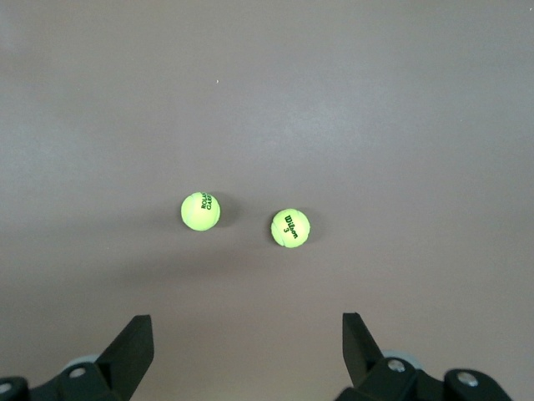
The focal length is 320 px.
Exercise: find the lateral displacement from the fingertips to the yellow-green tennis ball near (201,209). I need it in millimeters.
left by 98
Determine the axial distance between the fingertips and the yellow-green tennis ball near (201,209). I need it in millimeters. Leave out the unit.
379
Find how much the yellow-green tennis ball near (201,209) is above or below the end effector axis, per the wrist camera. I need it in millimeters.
up by 4
